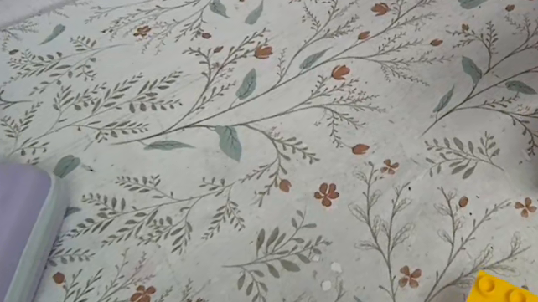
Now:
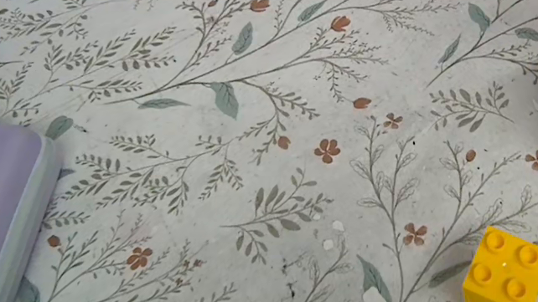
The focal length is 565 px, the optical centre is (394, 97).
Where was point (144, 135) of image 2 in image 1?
[149, 175]
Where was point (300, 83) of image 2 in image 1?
[301, 128]
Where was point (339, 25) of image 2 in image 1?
[339, 74]
